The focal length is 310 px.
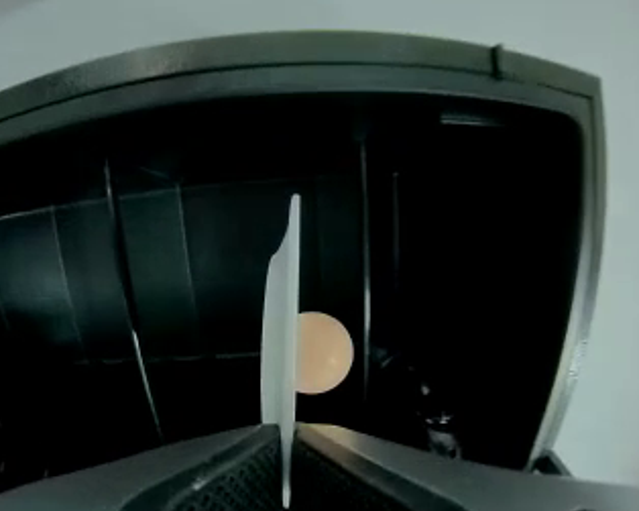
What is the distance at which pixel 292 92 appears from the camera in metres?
0.154

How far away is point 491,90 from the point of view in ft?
0.552

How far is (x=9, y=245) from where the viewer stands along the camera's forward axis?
0.378m

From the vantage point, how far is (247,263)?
460mm

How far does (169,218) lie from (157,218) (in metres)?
0.020

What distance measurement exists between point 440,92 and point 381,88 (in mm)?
36

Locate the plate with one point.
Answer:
(281, 312)

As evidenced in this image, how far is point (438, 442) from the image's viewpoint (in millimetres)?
269

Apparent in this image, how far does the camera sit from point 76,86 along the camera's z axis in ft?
0.427

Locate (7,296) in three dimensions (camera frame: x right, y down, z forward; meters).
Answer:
(-0.555, 0.063, 0.387)

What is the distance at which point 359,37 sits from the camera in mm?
149

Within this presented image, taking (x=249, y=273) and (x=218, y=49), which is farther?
(x=249, y=273)

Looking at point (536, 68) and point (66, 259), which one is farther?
point (66, 259)

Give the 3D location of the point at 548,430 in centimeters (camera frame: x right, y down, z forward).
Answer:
(22.3, 16.1, 23.4)

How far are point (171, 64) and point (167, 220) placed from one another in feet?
1.096

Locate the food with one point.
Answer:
(326, 357)

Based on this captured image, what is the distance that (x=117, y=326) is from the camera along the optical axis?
43.6 centimetres

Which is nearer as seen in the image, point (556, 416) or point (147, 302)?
point (556, 416)
